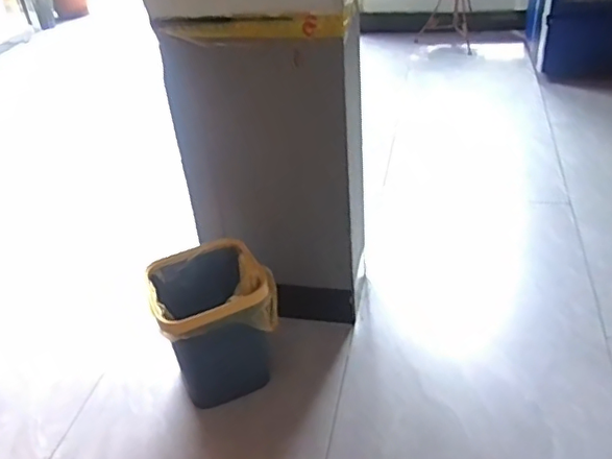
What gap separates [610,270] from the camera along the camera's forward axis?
5.332 feet

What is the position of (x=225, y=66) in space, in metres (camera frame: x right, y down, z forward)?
(-0.161, -0.326, 1.164)

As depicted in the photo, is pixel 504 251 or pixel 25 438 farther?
pixel 504 251

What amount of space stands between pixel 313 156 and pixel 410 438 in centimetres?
62.4

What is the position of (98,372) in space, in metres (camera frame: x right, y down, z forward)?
(-0.516, 0.356, 1.433)

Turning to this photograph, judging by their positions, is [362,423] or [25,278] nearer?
[362,423]

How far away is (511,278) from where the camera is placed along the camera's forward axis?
1.714 m

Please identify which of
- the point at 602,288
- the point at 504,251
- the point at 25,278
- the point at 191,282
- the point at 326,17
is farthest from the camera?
the point at 504,251

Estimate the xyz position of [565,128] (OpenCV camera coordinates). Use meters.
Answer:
(0.971, -0.377, 2.248)

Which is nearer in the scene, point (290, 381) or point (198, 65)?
point (198, 65)

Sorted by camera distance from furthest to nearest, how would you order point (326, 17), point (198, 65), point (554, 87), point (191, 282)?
point (554, 87), point (191, 282), point (198, 65), point (326, 17)

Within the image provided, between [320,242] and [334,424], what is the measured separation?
402 millimetres

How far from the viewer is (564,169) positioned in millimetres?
1975

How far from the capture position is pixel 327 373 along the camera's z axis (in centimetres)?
138.0

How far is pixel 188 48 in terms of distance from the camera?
3.776 feet

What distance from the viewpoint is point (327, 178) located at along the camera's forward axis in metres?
1.279

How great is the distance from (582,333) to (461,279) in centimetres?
59.7

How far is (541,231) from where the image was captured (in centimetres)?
174.6

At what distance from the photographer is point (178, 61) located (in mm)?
1175

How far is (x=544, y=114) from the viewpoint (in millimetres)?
2311

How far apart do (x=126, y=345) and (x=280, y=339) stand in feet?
1.376

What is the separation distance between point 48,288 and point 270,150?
0.839 metres

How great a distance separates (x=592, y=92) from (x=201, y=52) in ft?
6.169
